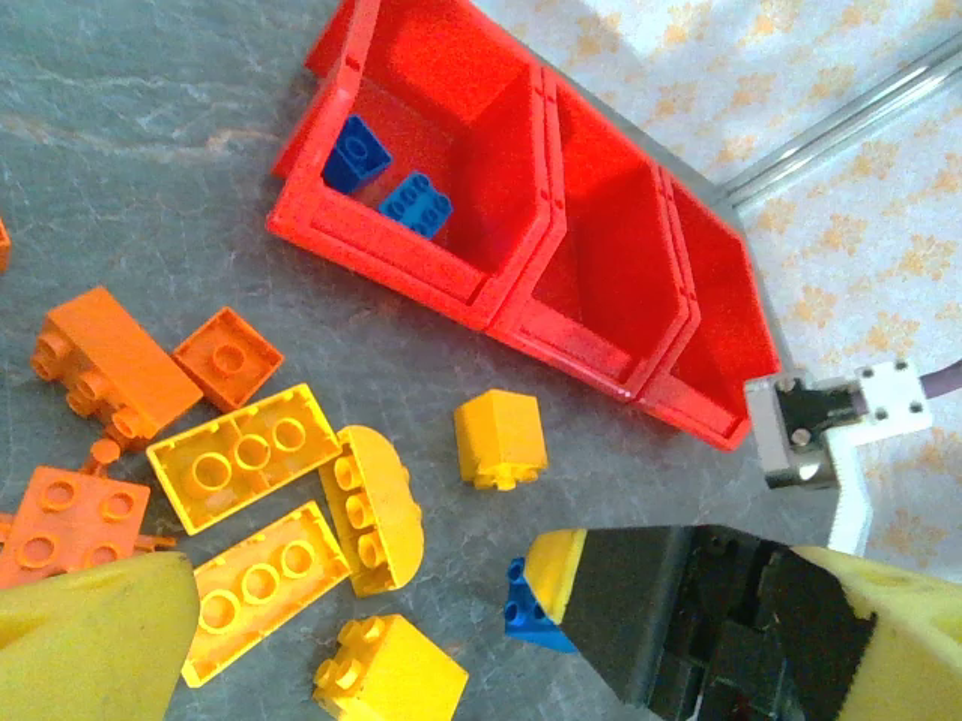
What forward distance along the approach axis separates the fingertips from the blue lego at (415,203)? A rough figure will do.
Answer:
About 10 in, forward only.
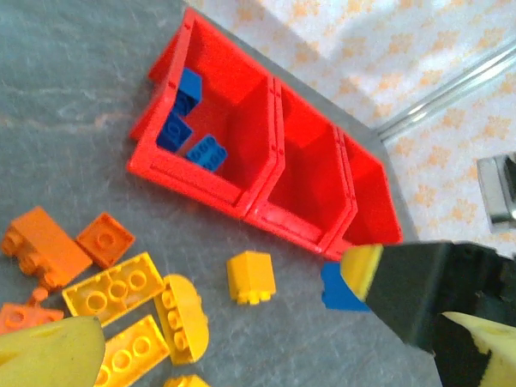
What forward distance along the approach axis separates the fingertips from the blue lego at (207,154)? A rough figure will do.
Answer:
About 11 in, forward only.
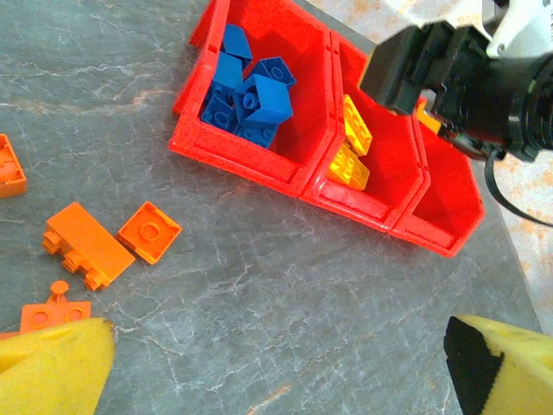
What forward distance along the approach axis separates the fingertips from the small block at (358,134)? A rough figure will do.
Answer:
About 12 in, forward only.
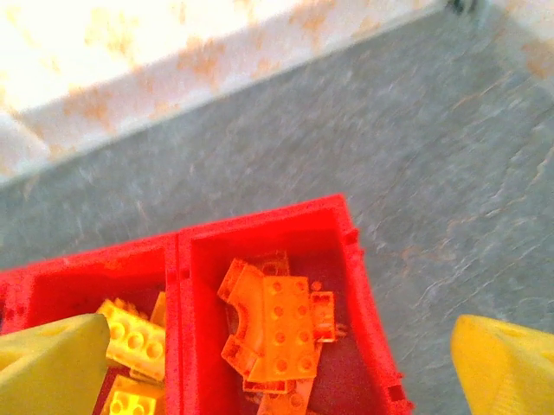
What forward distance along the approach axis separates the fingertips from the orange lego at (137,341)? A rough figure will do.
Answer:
About 4 in, forward only.
